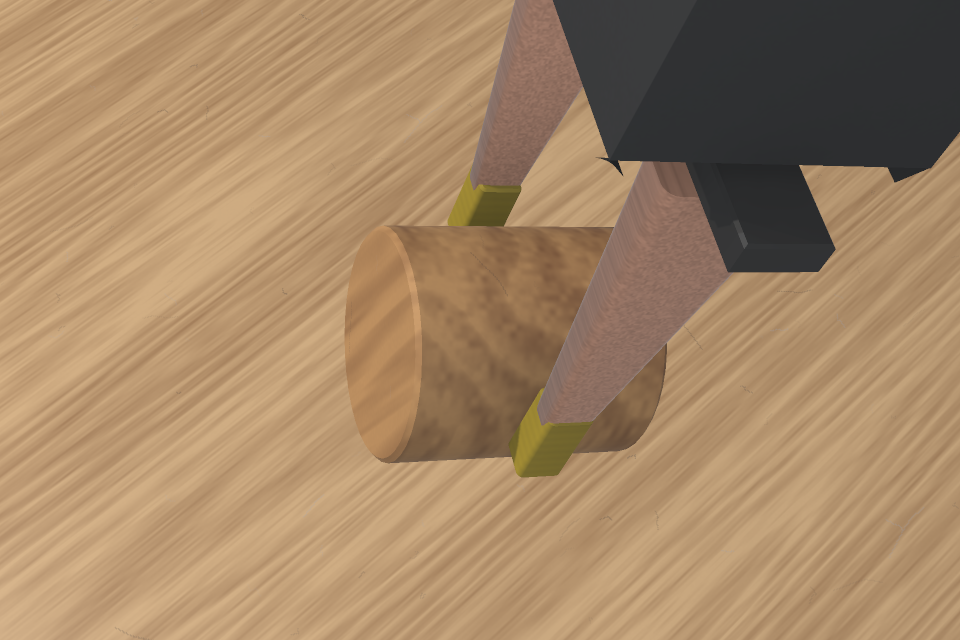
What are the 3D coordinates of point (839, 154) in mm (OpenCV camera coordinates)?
(47, -22, 205)

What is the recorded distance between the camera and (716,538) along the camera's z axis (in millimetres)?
465

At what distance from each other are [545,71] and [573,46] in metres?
0.064

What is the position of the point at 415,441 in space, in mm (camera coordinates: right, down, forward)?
(-11, 21, 273)

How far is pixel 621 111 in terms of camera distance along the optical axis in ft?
0.629

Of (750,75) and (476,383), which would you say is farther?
(476,383)

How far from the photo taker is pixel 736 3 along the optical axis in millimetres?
176

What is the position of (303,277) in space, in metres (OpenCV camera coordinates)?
(-0.058, -0.014, 0.508)

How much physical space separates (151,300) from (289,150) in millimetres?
74

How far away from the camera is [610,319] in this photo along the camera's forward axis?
9.26 inches

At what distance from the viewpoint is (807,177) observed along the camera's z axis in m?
0.536

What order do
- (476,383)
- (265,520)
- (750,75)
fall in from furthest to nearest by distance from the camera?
(265,520) > (476,383) > (750,75)

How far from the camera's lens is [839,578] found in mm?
459

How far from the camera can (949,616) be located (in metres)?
0.454

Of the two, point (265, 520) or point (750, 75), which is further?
point (265, 520)

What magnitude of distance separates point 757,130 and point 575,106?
0.356 meters

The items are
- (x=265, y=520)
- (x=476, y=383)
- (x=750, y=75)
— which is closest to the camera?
(x=750, y=75)

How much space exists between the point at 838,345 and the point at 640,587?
108mm

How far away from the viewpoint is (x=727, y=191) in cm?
20.4

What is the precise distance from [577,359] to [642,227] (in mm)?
36

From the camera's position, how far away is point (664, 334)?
24.3 cm

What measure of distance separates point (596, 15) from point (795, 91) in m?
0.027
